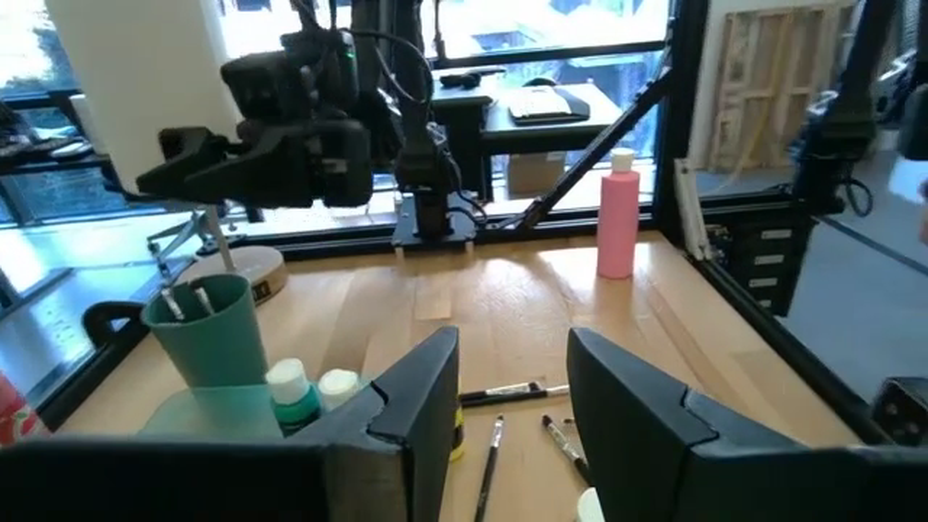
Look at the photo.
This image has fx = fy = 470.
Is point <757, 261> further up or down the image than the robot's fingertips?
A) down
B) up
B) up

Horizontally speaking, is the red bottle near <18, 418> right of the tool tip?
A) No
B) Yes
A) No

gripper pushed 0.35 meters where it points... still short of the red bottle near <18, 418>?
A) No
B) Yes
A) No

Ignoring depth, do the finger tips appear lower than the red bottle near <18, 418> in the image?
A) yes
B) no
B) no

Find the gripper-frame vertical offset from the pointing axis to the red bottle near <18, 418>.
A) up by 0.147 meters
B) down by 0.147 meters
B) down by 0.147 meters

